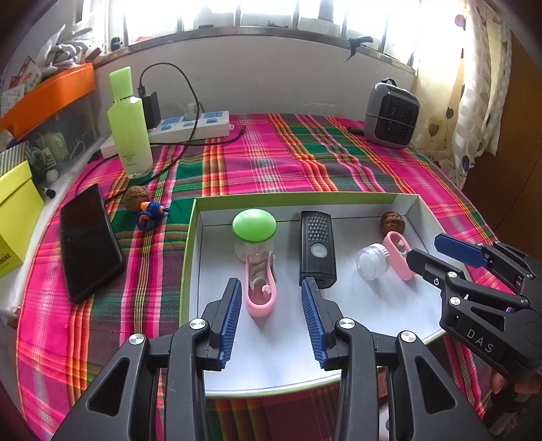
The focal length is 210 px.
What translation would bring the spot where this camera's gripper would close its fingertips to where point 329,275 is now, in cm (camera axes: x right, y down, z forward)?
(4.2, -0.3, 1.2)

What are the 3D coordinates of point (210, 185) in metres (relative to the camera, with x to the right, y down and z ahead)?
(-0.070, -0.053, 0.233)

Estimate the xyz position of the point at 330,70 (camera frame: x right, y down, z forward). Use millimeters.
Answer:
(161, -430, 423)

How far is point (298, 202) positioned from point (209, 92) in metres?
0.429

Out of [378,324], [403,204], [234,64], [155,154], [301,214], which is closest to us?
[378,324]

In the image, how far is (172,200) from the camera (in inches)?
8.39

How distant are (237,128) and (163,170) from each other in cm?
17.6

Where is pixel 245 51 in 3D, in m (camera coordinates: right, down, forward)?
(-0.061, -0.426, 0.359)

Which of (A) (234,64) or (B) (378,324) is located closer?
(B) (378,324)

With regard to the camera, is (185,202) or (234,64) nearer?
(185,202)

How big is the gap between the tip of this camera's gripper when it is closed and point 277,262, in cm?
4.3

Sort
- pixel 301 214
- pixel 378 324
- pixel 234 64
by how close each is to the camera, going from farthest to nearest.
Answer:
pixel 234 64 > pixel 301 214 > pixel 378 324

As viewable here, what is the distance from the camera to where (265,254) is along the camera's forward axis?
15.9cm

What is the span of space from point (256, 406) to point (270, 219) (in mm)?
136

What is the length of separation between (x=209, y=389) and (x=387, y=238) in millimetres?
192

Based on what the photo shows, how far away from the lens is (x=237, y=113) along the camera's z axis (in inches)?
18.71

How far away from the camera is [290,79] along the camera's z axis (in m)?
0.434

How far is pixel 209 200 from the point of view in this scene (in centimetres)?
17.1

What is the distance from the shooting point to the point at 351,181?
26.1 cm

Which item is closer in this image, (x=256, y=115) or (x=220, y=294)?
(x=220, y=294)

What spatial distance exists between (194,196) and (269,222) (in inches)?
4.21

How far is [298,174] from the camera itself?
0.258 m

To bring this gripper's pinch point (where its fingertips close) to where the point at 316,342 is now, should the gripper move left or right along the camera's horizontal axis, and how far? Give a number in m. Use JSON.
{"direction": "right", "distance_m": 0.020}

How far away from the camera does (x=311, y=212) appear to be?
0.589 feet

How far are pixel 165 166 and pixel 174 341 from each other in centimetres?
26.6

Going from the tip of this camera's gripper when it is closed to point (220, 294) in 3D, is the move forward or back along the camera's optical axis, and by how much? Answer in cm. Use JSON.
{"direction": "forward", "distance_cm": 1.9}

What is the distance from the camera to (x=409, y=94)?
27.9 centimetres
